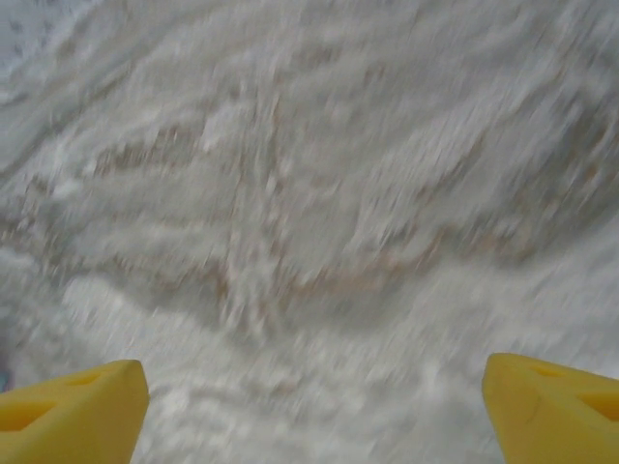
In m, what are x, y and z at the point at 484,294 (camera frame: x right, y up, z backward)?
(0.092, -0.033, -0.200)

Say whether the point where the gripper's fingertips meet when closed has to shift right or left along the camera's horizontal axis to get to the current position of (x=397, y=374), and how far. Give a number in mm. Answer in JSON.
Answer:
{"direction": "right", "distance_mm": 46}

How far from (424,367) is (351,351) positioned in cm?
4.1

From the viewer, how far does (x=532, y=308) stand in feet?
0.624

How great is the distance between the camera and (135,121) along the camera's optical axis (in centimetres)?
33.6

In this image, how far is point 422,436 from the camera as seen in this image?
0.643 feet

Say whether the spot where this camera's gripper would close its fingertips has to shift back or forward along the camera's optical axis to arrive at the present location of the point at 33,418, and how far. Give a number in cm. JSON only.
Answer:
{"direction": "back", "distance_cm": 2.1}

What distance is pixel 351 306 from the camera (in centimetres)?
22.5

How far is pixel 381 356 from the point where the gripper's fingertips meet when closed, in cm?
13.0

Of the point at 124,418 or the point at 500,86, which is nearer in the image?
the point at 124,418

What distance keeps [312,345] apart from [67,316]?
0.222m

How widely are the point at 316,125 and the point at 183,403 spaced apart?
0.211m

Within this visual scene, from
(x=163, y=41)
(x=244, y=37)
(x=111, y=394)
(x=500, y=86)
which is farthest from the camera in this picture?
(x=163, y=41)

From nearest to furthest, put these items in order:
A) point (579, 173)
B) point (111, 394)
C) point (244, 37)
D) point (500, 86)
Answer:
point (111, 394)
point (579, 173)
point (500, 86)
point (244, 37)

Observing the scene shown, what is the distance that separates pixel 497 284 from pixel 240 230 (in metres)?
0.166

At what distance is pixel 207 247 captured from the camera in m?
0.275

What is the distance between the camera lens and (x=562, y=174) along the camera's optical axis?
199mm

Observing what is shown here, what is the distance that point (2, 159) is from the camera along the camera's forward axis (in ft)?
1.329

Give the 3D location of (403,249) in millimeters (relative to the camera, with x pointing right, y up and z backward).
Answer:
(54, -10, -221)

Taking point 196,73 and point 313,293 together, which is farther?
point 196,73

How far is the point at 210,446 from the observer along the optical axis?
239mm

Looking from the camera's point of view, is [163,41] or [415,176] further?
[163,41]

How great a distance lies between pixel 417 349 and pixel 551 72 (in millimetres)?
174

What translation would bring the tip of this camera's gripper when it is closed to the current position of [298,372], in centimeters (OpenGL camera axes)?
(-0.9, -5.0, -13.5)

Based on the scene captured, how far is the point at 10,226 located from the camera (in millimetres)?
372

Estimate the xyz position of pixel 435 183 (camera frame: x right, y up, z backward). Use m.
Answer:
(0.074, 0.029, -0.223)

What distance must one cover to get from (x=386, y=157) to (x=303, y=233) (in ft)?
0.237
